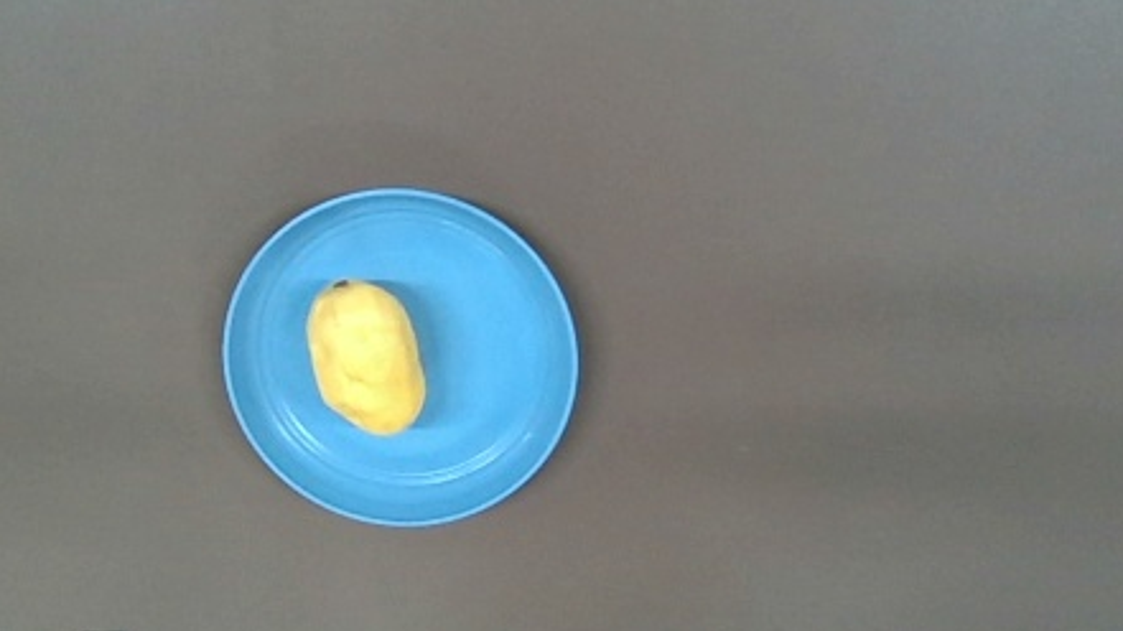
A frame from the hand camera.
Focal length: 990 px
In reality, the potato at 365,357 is 56 millimeters wide.
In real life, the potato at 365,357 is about 87 millimeters long.
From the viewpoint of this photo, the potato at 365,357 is 512 millimeters away.
